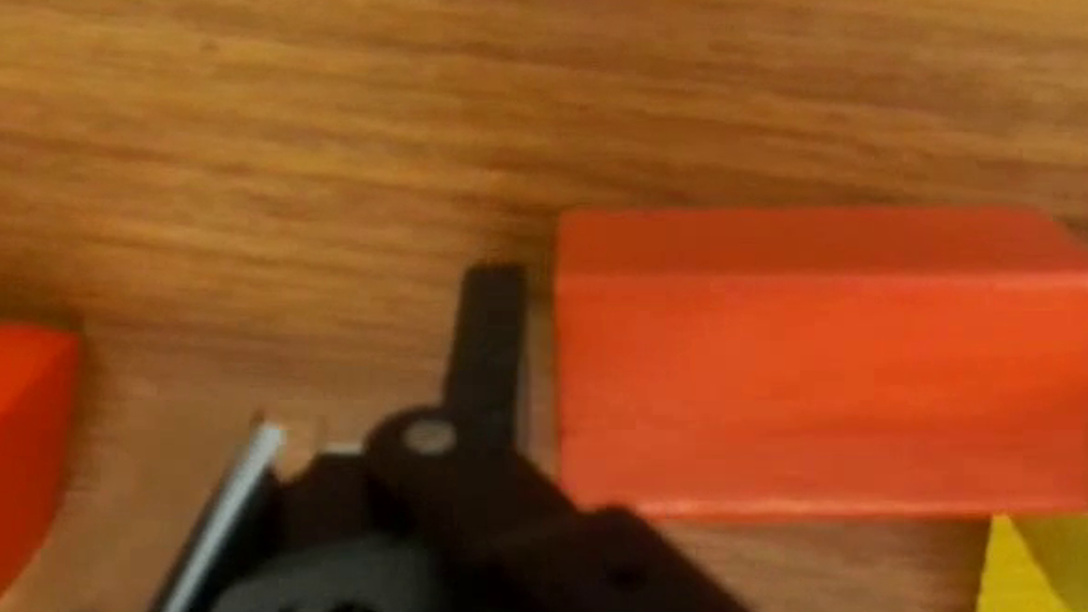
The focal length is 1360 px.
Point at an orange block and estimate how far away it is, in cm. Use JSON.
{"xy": [824, 359], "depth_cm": 14.2}
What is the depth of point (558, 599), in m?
0.090
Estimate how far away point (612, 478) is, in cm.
14.4
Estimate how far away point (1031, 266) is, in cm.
14.4
